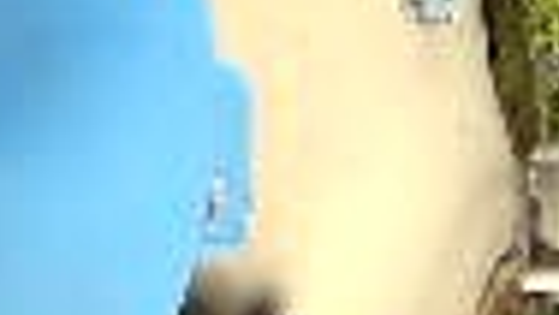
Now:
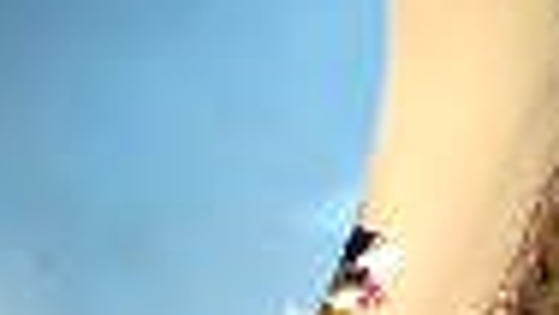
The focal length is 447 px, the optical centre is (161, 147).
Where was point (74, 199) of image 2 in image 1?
out of view
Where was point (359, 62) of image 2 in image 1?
[186, 155]
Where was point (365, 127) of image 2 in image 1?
[195, 212]
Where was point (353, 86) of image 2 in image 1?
[178, 175]
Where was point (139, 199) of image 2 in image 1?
out of view
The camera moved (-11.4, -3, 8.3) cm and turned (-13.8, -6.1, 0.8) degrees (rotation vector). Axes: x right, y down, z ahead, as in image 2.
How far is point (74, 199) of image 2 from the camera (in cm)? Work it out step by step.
In image 1: out of view, so can't triangulate
Estimated depth: about 24.8 cm
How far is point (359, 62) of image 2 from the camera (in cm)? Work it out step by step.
In image 1: (186, 155)
Lens distortion: too large to triangulate
Estimated depth: about 41.7 cm
